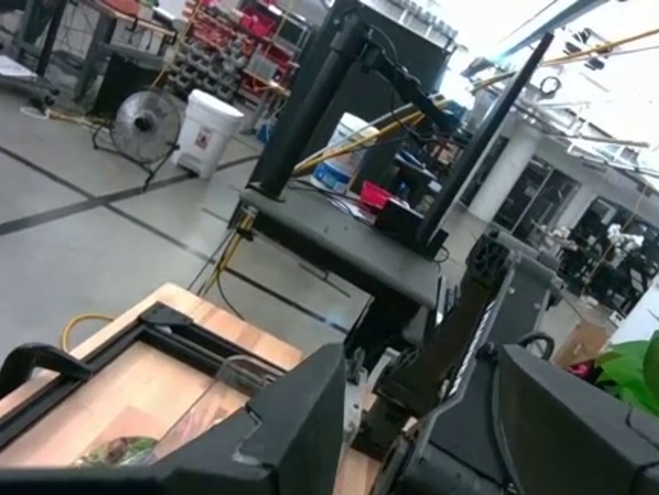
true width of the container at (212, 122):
32 cm.
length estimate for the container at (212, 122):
57 cm.
